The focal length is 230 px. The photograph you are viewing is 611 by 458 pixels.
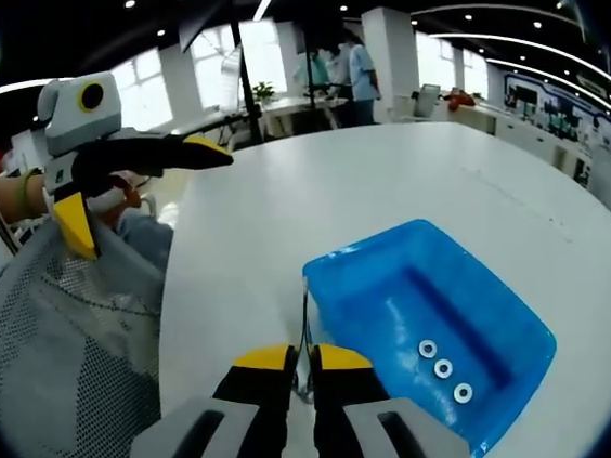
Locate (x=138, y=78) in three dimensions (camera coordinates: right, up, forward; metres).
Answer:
(-2.872, 2.645, 2.494)

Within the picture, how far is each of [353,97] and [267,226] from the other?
209.6 centimetres

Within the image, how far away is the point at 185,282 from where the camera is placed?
23.0 cm

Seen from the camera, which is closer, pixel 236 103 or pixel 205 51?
pixel 236 103

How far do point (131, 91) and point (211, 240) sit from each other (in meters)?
4.409

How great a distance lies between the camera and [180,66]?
2.734 metres

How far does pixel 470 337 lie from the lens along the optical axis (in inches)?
5.21

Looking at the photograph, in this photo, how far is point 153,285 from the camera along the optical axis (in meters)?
0.221

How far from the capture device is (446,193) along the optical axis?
1.052 ft

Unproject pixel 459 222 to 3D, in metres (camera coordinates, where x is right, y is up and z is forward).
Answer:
(0.207, 0.010, 0.257)

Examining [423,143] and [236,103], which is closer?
[423,143]

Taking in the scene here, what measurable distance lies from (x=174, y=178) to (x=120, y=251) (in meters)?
3.340

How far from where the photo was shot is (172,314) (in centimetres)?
19.3

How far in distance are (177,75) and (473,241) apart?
14.465 ft

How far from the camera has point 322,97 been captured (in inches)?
77.42

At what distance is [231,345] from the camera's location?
6.49 inches

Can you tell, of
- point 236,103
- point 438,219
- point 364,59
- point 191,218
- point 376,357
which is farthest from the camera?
point 364,59
